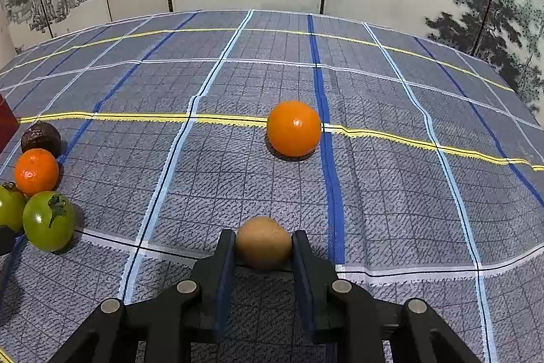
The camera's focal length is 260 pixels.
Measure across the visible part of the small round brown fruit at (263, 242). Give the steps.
True size ≈ 2.5 cm
Endpoints: (263, 216), (263, 270)
Apparent size = 270 - 216 = 54 px
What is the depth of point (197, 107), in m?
0.202
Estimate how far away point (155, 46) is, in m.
0.299
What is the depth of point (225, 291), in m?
0.080
